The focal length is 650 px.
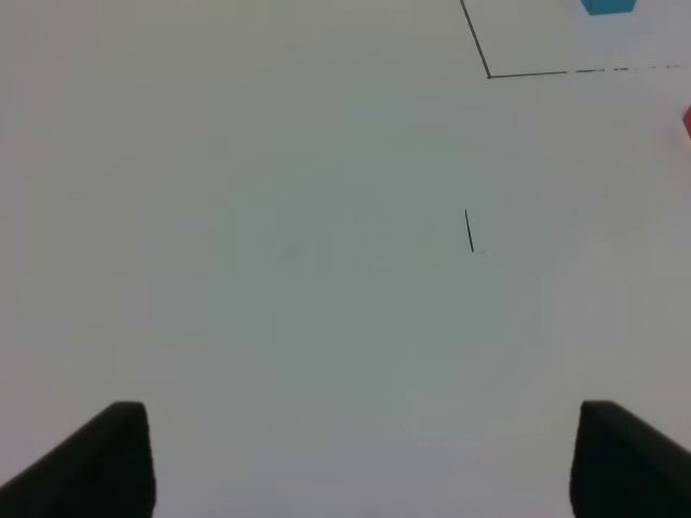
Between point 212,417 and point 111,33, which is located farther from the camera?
point 111,33

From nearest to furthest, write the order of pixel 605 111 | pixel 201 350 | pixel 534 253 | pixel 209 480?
pixel 209 480 < pixel 201 350 < pixel 534 253 < pixel 605 111

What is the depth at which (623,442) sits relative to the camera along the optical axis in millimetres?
108

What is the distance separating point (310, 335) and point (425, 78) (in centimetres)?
26.1

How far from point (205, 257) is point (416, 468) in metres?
0.186

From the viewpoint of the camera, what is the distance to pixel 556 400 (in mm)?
367

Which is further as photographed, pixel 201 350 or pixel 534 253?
pixel 534 253

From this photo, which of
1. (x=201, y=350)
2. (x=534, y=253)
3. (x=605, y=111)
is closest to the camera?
(x=201, y=350)

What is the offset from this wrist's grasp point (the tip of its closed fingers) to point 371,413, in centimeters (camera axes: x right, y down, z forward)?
(0.8, 5.2, 23.5)

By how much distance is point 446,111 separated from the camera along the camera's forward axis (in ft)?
1.687

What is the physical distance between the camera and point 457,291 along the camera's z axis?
1.343ft

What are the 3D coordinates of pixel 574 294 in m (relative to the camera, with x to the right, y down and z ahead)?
(0.140, 0.019, 0.411)

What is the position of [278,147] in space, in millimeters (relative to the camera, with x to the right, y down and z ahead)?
(-54, -86, 485)

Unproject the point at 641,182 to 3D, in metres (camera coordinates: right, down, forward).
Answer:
(0.208, -0.057, 0.473)

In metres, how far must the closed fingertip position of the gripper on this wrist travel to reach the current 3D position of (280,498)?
0.227

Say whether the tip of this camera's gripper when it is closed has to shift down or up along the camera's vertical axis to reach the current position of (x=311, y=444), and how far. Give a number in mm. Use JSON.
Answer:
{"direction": "down", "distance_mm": 66}

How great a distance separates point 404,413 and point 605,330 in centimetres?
13.5

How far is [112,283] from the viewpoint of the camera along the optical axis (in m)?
0.405

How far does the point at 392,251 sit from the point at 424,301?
0.043 meters

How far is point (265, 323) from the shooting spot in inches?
15.40

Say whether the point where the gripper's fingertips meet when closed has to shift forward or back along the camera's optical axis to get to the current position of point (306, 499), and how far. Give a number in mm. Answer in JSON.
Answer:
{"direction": "forward", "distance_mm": 206}

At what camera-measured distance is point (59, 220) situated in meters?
0.435

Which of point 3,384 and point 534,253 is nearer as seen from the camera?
point 3,384

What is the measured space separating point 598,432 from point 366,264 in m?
0.310

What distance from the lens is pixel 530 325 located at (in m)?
0.396

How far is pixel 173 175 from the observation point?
0.464 meters

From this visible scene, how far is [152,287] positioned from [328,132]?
0.592ft
